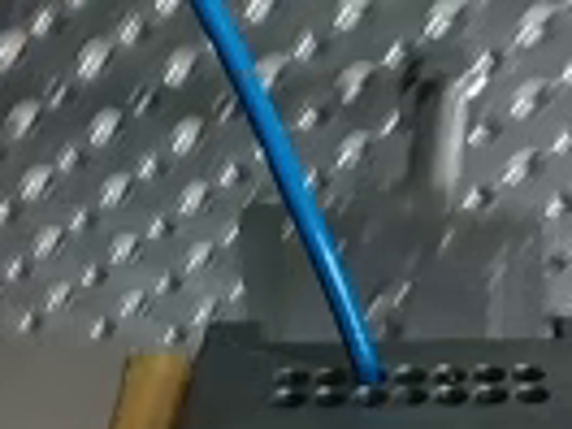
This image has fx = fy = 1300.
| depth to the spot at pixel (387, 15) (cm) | 28.3 |
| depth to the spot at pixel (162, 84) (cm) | 30.5 |
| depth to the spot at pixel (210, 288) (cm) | 34.5 |
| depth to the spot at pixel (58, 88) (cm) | 31.5 |
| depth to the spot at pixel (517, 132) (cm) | 29.7 |
